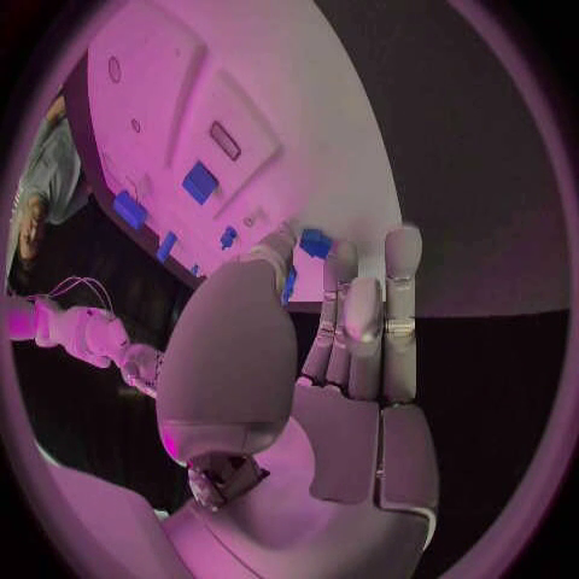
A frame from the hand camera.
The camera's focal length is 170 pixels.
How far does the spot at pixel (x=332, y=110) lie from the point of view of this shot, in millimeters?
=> 59 millimeters from the camera.
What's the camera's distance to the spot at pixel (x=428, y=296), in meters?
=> Somewhere near 0.141 meters.
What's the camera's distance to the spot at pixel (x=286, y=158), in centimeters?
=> That's 8.8 centimeters.
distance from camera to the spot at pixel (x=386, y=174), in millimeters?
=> It's 74 millimeters away.
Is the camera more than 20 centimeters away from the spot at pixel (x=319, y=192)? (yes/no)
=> No.
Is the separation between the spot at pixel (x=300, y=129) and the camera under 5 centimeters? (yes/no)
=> No.
